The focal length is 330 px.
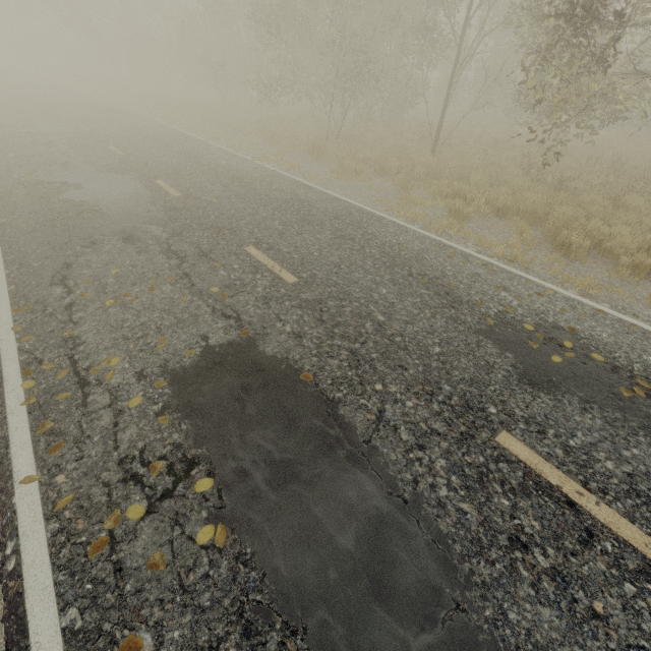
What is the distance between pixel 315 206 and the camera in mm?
8016

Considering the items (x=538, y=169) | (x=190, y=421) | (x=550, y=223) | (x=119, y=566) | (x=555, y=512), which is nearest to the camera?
(x=119, y=566)

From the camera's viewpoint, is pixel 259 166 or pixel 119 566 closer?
pixel 119 566

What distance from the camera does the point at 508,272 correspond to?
19.6 ft

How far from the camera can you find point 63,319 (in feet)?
14.6

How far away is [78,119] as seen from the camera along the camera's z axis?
15820mm

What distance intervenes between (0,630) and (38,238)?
645 centimetres

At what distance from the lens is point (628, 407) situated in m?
3.55

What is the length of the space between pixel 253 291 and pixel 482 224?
627 centimetres

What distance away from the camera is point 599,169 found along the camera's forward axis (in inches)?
451

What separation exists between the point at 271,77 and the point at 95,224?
598 inches

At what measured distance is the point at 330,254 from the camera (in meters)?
6.01

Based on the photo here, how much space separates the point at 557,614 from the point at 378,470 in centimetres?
145

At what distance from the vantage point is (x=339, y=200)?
28.1ft

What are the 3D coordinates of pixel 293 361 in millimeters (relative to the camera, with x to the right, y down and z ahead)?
(-383, 431, 3889)

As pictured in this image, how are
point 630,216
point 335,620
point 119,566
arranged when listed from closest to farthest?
point 335,620, point 119,566, point 630,216

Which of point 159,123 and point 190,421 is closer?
point 190,421

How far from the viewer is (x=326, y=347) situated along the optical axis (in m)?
4.09

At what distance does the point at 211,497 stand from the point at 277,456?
63 centimetres

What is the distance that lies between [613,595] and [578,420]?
1.56 m

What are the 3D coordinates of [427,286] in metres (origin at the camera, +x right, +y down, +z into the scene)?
(1.67, -0.64, 5.32)

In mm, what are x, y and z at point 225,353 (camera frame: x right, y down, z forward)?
(-1223, 341, 3973)
